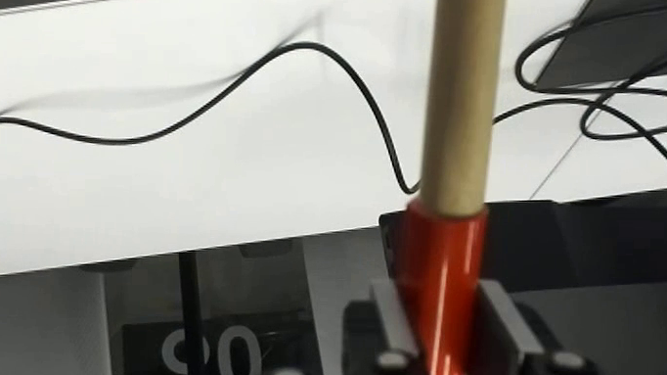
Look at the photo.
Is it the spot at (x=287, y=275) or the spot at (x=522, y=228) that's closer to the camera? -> spot at (x=522, y=228)
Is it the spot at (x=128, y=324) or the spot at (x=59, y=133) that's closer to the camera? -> spot at (x=59, y=133)
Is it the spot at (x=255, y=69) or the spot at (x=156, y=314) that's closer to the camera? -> spot at (x=255, y=69)
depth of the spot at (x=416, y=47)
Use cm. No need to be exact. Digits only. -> 66
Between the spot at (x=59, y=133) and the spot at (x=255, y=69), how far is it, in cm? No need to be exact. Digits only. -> 19
